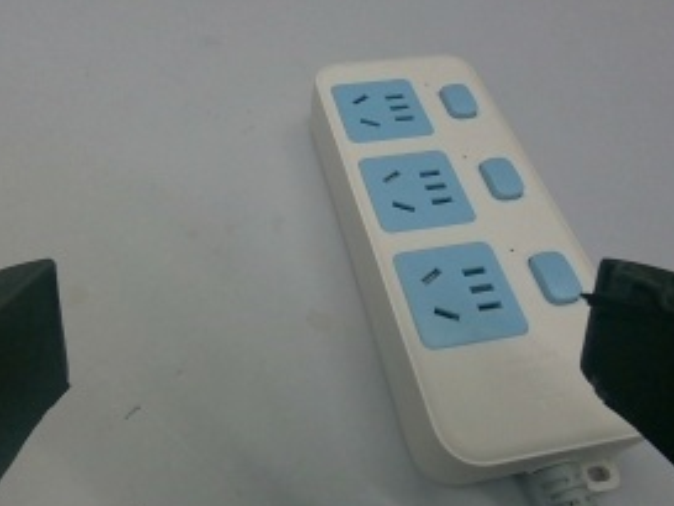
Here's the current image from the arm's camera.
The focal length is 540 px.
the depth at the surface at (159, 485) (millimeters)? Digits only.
155

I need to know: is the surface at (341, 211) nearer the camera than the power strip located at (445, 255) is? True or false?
false

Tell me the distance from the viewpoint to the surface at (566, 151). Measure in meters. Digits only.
0.258

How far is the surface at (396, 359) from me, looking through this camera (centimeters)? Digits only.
16.9

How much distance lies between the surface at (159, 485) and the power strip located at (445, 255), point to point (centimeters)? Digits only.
11.4

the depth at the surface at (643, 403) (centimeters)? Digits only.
8.7

